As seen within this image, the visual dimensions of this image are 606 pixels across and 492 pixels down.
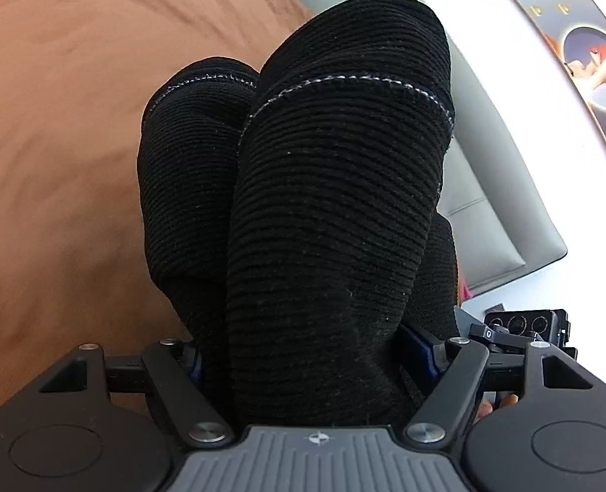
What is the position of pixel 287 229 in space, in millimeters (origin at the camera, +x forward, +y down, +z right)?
(99, -4, -4)

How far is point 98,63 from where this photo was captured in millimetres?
280

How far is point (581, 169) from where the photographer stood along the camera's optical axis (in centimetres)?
126.0

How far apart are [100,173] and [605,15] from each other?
2.131 metres

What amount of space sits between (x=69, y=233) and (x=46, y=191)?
3.2cm

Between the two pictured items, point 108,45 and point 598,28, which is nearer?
point 108,45

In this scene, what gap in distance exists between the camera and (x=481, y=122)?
1.420 metres

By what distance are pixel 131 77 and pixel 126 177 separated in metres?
0.125

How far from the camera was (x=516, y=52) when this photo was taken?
139.1cm

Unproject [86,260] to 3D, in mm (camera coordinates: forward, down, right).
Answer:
(215, 9, -140)

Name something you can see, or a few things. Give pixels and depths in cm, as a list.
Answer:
- grey padded headboard [475, 143]: 142.5 cm
- pants [330, 213]: 9.9 cm
- brown bedspread [43, 103]: 21.6 cm
- long painting [577, 38]: 122.5 cm

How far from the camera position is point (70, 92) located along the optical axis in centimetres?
24.2

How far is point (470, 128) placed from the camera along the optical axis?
1438 millimetres

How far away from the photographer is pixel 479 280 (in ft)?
4.406

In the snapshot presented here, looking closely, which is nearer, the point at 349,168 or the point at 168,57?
the point at 349,168

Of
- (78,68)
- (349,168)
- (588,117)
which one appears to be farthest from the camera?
(588,117)

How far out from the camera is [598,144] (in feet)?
4.005

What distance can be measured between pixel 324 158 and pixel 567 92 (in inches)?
70.76
